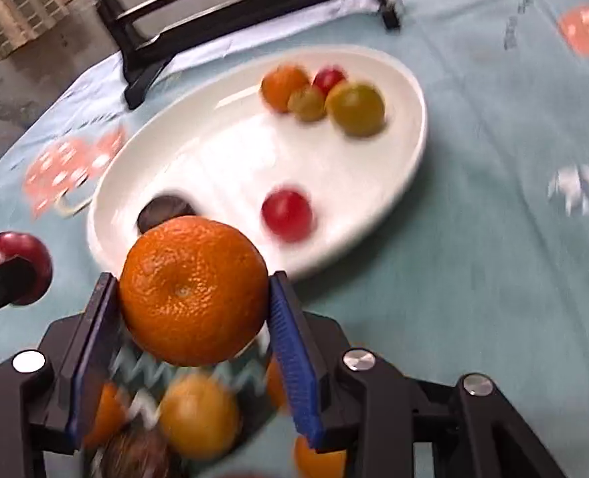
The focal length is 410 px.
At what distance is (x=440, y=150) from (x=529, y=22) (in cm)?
18.3

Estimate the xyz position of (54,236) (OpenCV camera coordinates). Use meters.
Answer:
(-0.223, 0.003, 0.340)

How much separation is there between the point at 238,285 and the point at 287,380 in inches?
1.20

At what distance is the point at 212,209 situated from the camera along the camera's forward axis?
11.38 inches

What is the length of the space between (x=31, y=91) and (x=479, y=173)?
1587 mm

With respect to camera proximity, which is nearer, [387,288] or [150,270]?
[150,270]

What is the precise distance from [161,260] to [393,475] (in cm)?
8.1

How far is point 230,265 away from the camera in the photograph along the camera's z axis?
0.112 metres

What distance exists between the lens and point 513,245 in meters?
0.193

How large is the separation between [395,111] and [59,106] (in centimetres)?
59.0

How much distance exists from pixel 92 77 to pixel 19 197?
1.183ft

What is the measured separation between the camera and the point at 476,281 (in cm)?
19.2

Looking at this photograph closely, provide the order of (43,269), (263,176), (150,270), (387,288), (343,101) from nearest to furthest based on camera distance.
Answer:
(150,270)
(43,269)
(387,288)
(343,101)
(263,176)

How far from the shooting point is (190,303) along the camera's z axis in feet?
0.351

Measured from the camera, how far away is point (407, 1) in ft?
1.384

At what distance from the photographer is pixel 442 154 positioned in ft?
0.828

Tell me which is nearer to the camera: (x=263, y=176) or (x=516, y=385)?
(x=516, y=385)

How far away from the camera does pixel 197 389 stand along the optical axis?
0.171m

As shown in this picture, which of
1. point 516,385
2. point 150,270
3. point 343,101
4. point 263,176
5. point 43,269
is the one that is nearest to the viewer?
point 150,270

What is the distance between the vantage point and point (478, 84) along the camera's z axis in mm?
272

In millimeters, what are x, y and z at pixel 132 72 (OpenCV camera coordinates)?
(-214, -225, 491)

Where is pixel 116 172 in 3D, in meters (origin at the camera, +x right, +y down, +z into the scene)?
(-0.151, -0.055, 0.323)

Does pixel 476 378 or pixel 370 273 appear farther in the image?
pixel 370 273
